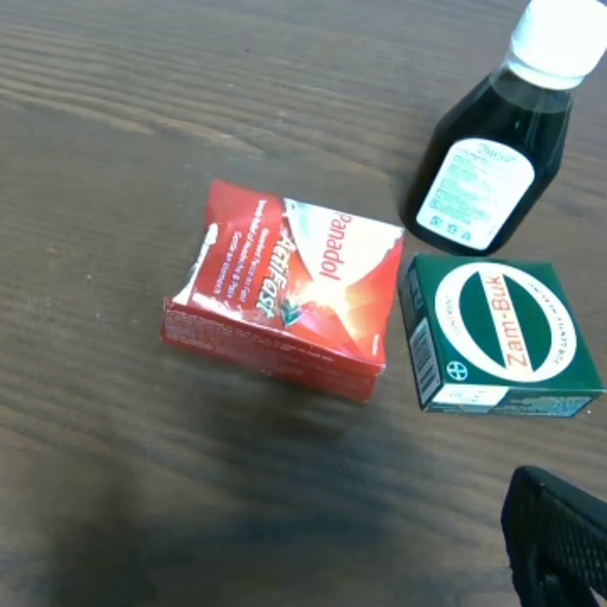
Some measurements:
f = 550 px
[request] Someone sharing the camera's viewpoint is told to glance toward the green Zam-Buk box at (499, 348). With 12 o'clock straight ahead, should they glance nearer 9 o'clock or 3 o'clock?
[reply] 3 o'clock
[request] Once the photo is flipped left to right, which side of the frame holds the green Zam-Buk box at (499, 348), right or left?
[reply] Left
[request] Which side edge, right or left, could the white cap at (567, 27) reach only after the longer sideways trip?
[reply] Left
